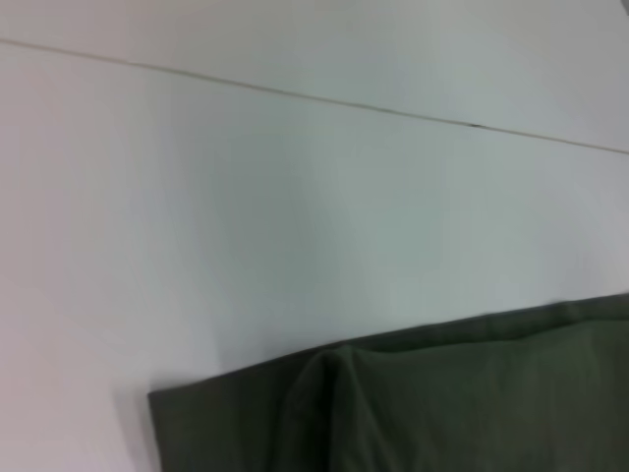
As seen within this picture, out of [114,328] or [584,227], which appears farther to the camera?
[584,227]

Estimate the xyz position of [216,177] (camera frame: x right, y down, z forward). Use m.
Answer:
(-0.056, -0.038, 0.369)

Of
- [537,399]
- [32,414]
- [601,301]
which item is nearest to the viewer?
[32,414]

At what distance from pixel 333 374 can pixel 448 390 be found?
0.093 metres

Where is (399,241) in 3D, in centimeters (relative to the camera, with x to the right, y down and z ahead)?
(6.5, 0.1, 42.8)

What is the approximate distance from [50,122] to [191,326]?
135mm

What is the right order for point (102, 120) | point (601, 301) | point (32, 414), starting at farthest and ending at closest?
point (601, 301), point (102, 120), point (32, 414)

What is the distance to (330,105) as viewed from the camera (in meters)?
0.452

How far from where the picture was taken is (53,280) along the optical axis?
0.961ft

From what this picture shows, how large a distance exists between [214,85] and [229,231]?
10.7cm

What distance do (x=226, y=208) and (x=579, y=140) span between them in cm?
43.7

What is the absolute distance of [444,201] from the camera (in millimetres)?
474

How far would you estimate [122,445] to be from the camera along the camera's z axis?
10.91 inches

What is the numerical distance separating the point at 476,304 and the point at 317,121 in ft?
0.581

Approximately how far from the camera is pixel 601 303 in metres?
0.514

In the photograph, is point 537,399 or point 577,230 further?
point 577,230

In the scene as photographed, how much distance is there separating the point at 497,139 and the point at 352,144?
178mm

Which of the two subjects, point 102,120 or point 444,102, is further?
point 444,102

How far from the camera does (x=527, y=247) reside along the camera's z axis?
50.5 centimetres

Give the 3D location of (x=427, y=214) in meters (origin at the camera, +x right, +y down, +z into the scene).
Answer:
(0.090, -0.019, 0.456)

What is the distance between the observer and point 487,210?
49.8cm

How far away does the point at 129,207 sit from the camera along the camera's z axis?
330mm

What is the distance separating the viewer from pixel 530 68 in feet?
2.114
